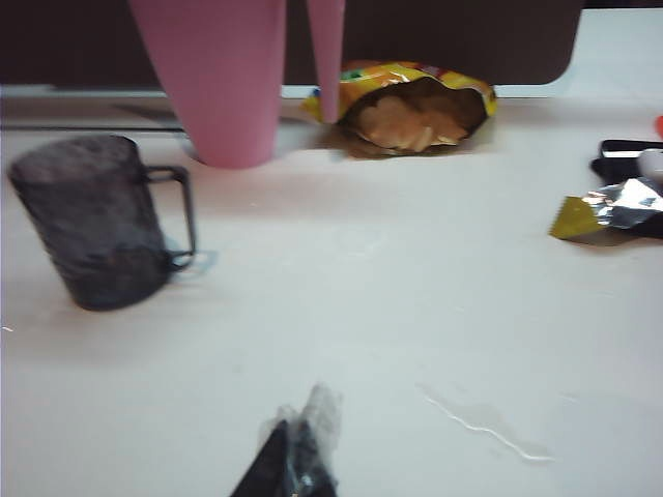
How far must you still advance to be level with the foil wrapper seen at (629,206)?
Options: 0.268 metres | 0.417 metres | 0.172 metres
-> 0.268 metres
I need to center on the foil wrapper seen at (629,206). Shift left or right?
Options: left | right
-> right
